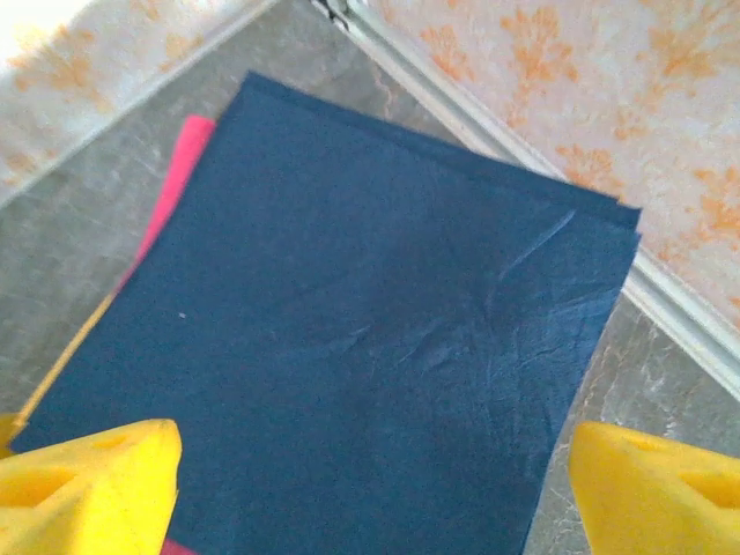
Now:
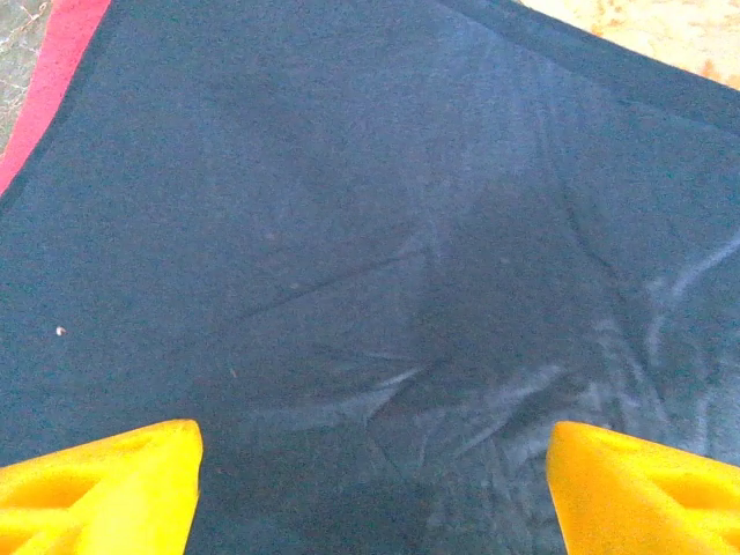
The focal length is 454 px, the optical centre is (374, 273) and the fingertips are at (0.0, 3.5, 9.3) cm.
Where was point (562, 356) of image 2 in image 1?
[443, 313]
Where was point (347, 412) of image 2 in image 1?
[333, 349]
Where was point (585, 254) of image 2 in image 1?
[455, 261]
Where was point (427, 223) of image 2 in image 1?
[373, 250]
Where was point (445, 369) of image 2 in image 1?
[384, 324]
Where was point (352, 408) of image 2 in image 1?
[335, 347]
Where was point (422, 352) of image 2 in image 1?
[372, 316]
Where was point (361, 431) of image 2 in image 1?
[340, 358]
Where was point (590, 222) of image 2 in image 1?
[457, 244]
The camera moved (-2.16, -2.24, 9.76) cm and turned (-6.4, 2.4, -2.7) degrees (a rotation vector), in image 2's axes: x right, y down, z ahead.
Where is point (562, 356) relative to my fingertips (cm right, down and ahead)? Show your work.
In image 1: (443, 313)
Lens distortion: small
Without the rotation = (443, 313) rotated by (6.4, -2.4, 2.7) degrees = (423, 265)
Parallax in x = 423 - 562 = -139 px
Pixels from centre = 423 - 374 = 49 px
Depth = (focal length * move right - pixels from centre * move ahead) / parallax = (454 * (-2.16) - 49 * 9.76) / (-139) = (-980.64 - 478.24) / (-139) = -1458.88 / (-139) = 10.5 cm
Right of the camera = (x - centre x) * depth / focal length = (562 - 374) * 10.5 / 454 = 4.3 cm
Down from the camera = (y - centre y) * depth / focal length = (356 - 273) * 10.5 / 454 = 1.9 cm
Offset = (right, down, depth) - fingertips = (4.3, 1.9, 10.5) - (0.0, 3.5, 9.3) = (4.3, -1.6, 1.2) cm
Between the fingers? no
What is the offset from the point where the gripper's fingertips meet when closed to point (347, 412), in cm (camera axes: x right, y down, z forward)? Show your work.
In image 1: (333, 349)
Lens distortion: small
Without the rotation = (333, 349) rotated by (6.4, -2.4, 2.7) degrees = (312, 295)
Parallax in y = 295 - 412 = -117 px
Pixels from centre = 295 - 273 = 22 px
Depth = (focal length * move down - pixels from centre * move ahead) / parallax = (454 * (-2.24) - 22 * 9.76) / (-117) = (-1016.96 - 214.72) / (-117) = -1231.68 / (-117) = 10.5 cm
Right of the camera = (x - centre x) * depth / focal length = (347 - 374) * 10.5 / 454 = -0.6 cm
Down from the camera = (y - centre y) * depth / focal length = (412 - 273) * 10.5 / 454 = 3.2 cm
Offset = (right, down, depth) - fingertips = (-0.6, 3.2, 10.5) - (0.0, 3.5, 9.3) = (-0.6, -0.3, 1.2) cm
Between the fingers? maybe
